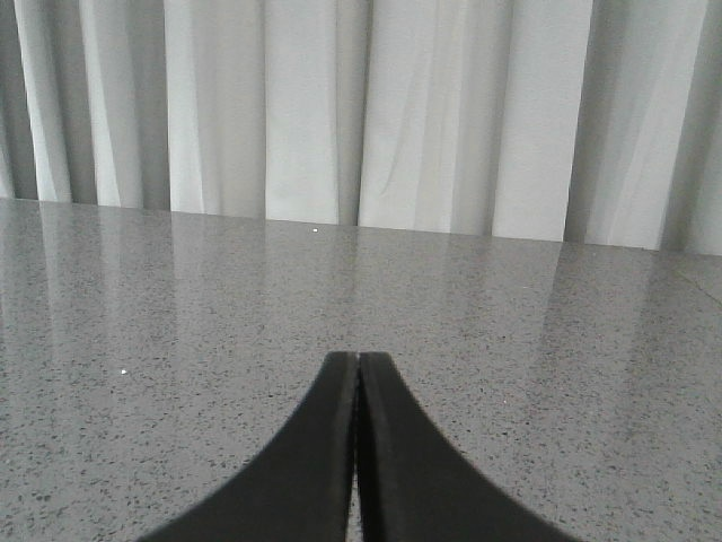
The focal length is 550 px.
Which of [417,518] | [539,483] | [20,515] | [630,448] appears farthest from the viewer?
[630,448]

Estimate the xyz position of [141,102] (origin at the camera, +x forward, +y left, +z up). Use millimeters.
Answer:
(752, 290, 209)

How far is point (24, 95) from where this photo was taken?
0.758 metres

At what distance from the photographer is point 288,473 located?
0.070 meters

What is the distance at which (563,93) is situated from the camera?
68.6cm

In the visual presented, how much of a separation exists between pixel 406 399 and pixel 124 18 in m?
0.761

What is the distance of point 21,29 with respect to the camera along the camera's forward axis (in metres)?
0.708

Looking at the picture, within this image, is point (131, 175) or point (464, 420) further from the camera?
point (131, 175)

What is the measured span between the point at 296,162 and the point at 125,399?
461 millimetres

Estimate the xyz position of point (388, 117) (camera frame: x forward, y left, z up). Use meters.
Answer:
(0.711, -0.040, 0.179)

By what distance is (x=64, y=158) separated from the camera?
781 millimetres

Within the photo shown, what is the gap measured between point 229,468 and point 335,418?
23.7 centimetres

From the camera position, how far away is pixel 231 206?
79.4 cm

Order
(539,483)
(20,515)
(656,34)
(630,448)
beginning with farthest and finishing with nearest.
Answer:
(656,34) → (630,448) → (539,483) → (20,515)

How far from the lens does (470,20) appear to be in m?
0.667

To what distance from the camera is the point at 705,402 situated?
1.280 ft

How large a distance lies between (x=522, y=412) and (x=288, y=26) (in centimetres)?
53.7

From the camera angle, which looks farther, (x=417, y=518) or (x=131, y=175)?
(x=131, y=175)

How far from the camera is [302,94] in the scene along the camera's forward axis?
715 millimetres

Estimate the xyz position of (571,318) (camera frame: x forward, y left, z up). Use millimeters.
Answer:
(513, -197, -56)

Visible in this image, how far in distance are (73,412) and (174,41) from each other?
525 millimetres

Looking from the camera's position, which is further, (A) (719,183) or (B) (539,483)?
(A) (719,183)

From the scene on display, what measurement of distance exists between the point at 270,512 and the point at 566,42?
0.716 meters
